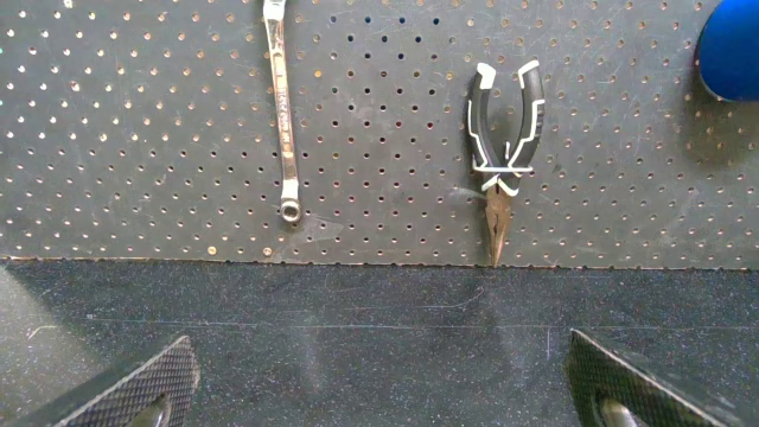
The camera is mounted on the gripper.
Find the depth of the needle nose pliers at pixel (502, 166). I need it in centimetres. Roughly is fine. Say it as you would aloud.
Thirty centimetres
